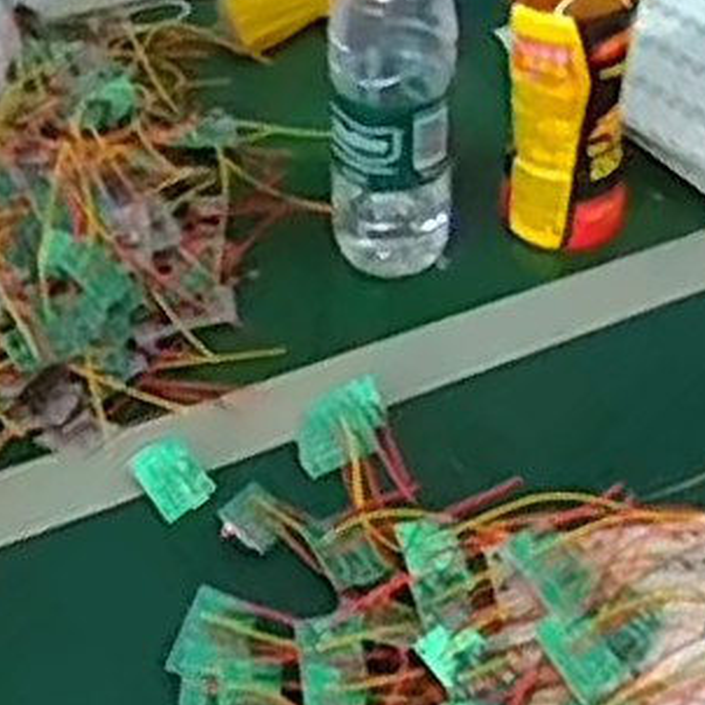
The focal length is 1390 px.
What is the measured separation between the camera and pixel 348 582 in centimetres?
60.9

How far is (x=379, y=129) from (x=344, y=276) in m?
0.116

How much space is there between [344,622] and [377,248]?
0.255 metres

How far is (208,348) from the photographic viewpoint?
0.725 m

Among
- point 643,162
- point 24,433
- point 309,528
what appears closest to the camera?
point 309,528

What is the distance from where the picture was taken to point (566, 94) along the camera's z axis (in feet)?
2.326

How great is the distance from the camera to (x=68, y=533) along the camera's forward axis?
2.125 ft

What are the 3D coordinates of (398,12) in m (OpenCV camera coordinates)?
(0.023, -0.174, 0.700)

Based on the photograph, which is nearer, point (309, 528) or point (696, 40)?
point (309, 528)

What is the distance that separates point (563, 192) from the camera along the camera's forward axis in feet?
2.466

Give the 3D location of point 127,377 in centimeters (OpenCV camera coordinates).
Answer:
(-11.1, 1.1, 70.3)

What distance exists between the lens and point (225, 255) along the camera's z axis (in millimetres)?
776

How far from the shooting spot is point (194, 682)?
565 millimetres

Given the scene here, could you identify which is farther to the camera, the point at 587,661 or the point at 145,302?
the point at 145,302

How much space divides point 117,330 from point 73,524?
0.368 ft

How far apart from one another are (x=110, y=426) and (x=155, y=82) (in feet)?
0.959

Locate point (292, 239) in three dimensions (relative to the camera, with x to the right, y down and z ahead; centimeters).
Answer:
(-3.4, -6.4, 78.7)

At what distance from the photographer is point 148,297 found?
73.9cm

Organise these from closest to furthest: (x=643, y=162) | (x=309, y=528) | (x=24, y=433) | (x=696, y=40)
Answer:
(x=309, y=528)
(x=24, y=433)
(x=643, y=162)
(x=696, y=40)

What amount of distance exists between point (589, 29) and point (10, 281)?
1.051 ft

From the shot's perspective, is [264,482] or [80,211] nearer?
[264,482]

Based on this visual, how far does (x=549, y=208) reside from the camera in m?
0.764

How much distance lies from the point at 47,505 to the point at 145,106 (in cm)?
30.6
